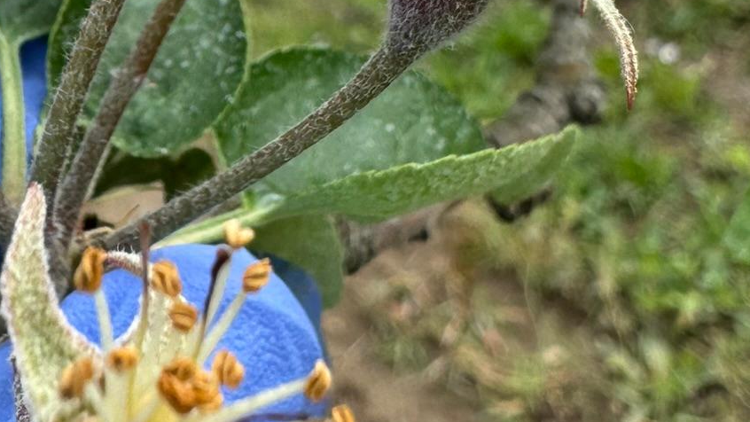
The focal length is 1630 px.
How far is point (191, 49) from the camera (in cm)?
14.0
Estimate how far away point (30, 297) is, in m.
0.097
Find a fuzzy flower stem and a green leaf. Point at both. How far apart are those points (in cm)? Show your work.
Fuzzy flower stem: at (164, 17), depth ≈ 12.4 cm
Green leaf: at (355, 142), depth ≈ 13.8 cm
Difference across the image ≈ 1.9 cm
Depth difference = 13.8 - 12.4 = 1.4 cm
Distance = sqrt(difference across the image^2 + depth difference^2) = sqrt(1.9^2 + 1.4^2) = 2.4 cm
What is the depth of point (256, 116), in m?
0.143
